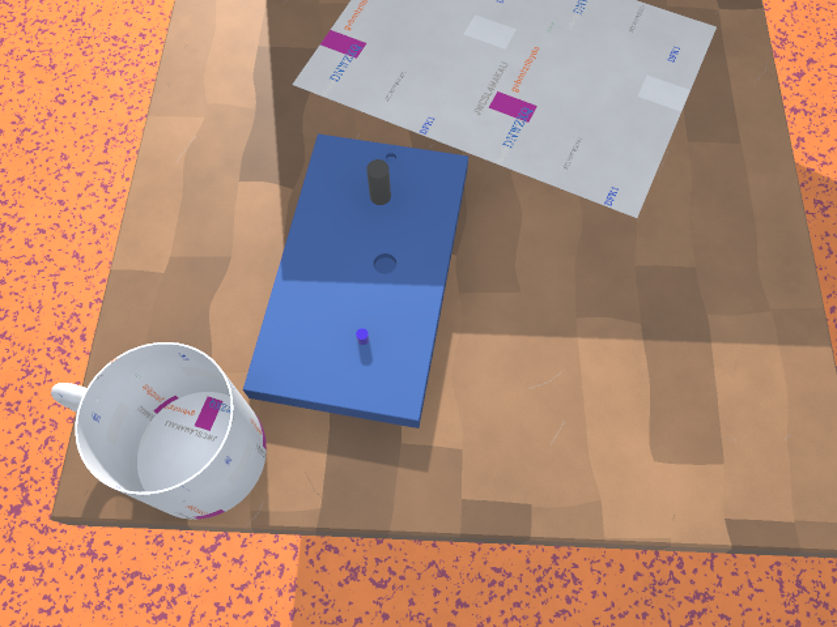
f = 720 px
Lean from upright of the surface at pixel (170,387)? 0 deg
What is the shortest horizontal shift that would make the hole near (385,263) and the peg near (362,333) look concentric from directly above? 0.06 meters
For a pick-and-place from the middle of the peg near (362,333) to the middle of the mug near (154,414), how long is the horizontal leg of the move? 0.13 meters
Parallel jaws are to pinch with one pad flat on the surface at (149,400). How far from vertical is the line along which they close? 90 deg
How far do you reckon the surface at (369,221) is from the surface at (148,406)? 0.20 meters
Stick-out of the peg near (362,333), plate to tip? 0.01 meters
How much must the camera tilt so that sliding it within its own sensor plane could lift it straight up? 66 deg
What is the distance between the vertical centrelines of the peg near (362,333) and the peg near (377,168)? 0.11 meters
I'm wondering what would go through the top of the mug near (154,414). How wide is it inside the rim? 0.08 meters
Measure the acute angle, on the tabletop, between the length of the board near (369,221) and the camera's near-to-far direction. 11 deg
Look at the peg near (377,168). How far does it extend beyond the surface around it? 0.03 meters
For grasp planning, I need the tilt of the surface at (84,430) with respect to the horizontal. 90 deg
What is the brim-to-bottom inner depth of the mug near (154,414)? 0.09 meters
